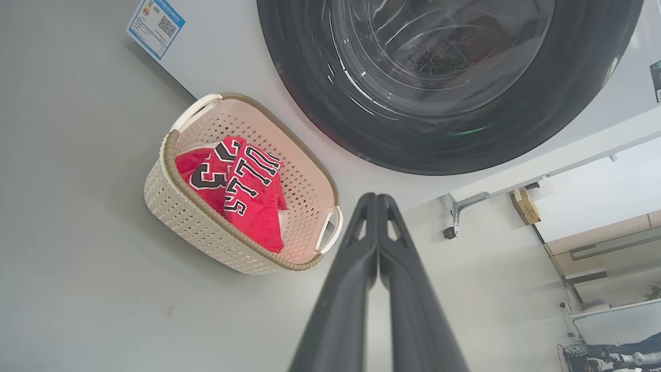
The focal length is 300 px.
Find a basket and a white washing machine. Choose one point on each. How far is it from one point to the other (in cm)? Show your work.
Basket: at (314, 202), depth: about 56.0 cm
White washing machine: at (471, 94), depth: about 47.1 cm
Gap in the image plane: about 32.5 cm
Depth gap = 56.0 - 47.1 = 8.9 cm
Distance = sqrt(gap in the image plane^2 + depth gap^2) = sqrt(32.5^2 + 8.9^2) = 33.7 cm
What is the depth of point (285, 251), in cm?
51.0
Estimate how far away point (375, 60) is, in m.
0.472
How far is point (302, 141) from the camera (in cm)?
55.0
